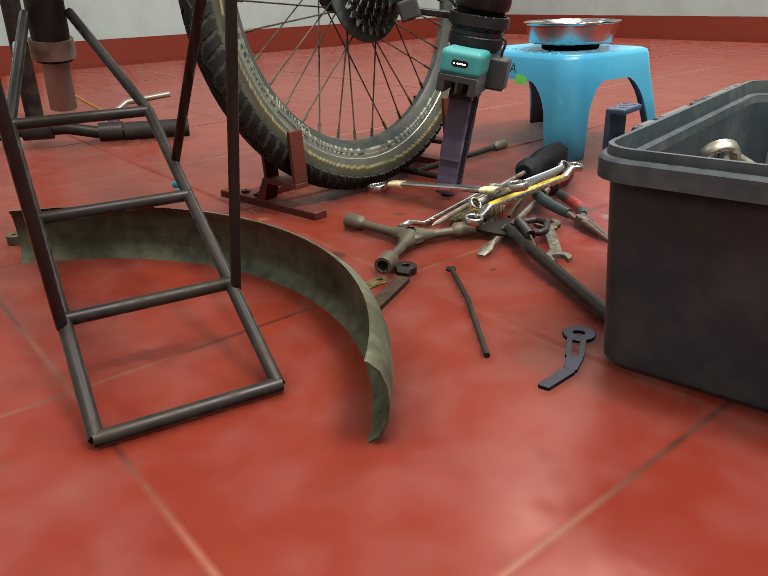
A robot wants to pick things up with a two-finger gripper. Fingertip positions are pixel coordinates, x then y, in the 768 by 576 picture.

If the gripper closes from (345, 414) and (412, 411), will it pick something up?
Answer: No

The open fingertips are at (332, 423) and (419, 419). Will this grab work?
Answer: No

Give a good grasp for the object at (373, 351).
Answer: [[350, 343], [396, 339]]

